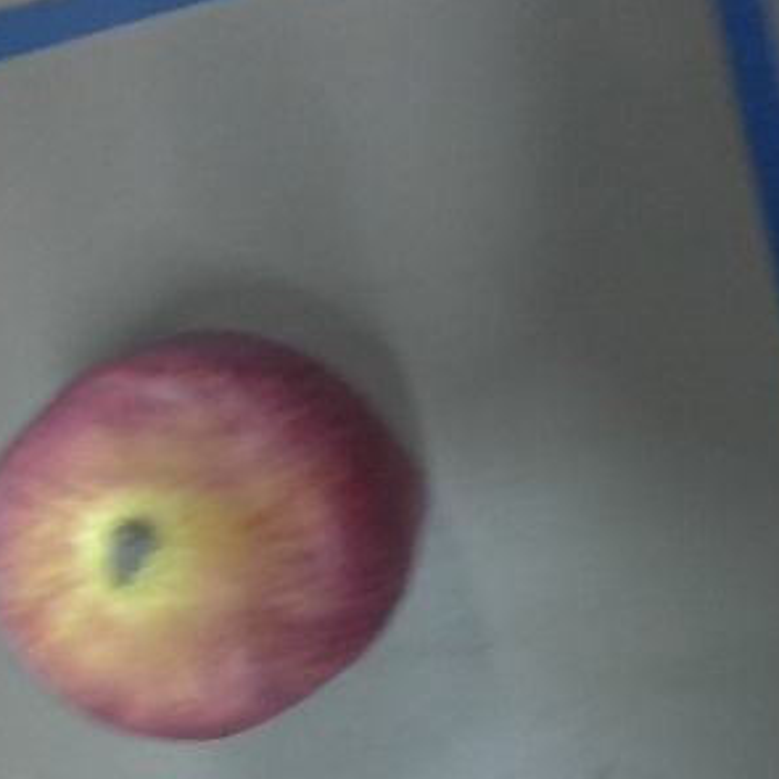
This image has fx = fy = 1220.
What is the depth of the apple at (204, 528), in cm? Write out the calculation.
True span ~ 8.2 cm
Endpoints: (47, 686), (348, 385)
Span in the image = sqrt((348 - 47)**2 + (686 - 385)**2) = 426 px
Depth = focal length * true span / span in the image = 1220 * 8.2 / 426 = 23.5 cm
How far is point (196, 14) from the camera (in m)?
0.24
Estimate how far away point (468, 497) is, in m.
0.26
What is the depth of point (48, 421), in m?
0.23
